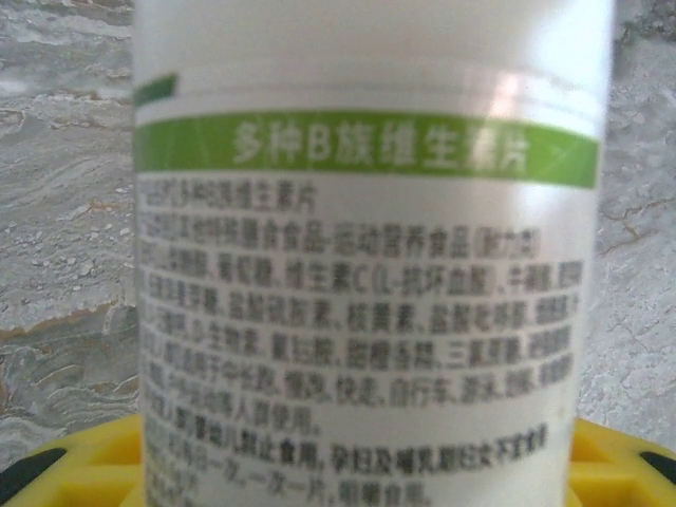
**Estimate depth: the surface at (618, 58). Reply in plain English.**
Somewhere near 0.316 m.

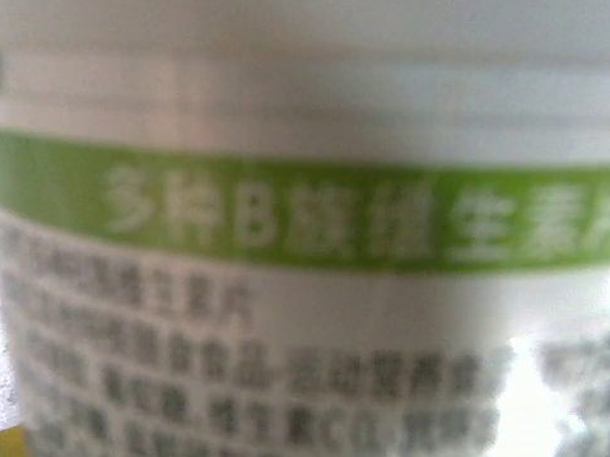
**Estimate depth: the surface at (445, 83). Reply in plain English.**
Somewhere near 0.035 m.

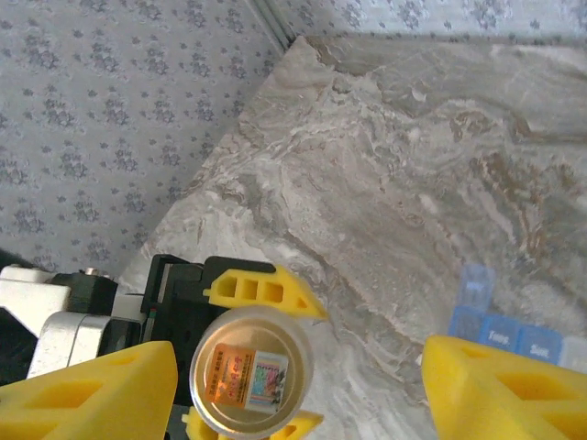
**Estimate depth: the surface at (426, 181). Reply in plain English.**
Somewhere near 0.443 m.

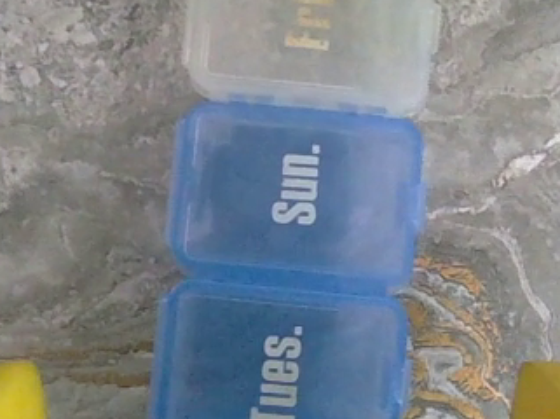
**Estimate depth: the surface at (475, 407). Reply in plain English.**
Somewhere near 0.135 m.

